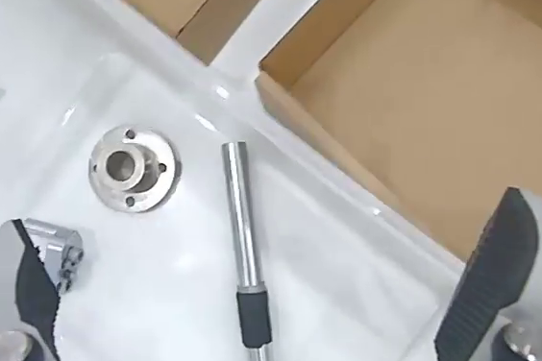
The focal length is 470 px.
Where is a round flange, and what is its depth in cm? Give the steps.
Pixel: (135, 164)
Edges: (90, 163), (177, 178)
Size in pixels = sqrt((177 - 90)^2 + (178 - 163)^2) = 88 px
Actual size: about 5.4 cm
Depth = focal length * actual size / size in pixels = 470 * 5.4 / 88 = 28.8 cm
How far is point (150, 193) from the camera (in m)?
0.293
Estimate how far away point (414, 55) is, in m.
0.299
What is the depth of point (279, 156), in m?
0.288
